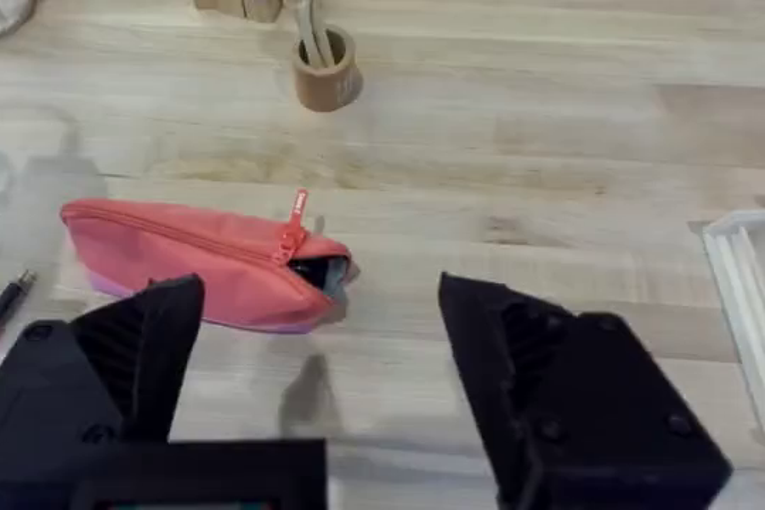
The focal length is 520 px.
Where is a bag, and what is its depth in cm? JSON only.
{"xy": [272, 268], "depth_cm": 37.4}
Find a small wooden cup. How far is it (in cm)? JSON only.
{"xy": [329, 85], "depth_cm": 47.8}
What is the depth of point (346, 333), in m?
0.440
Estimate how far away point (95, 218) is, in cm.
39.6
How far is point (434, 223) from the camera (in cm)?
47.1
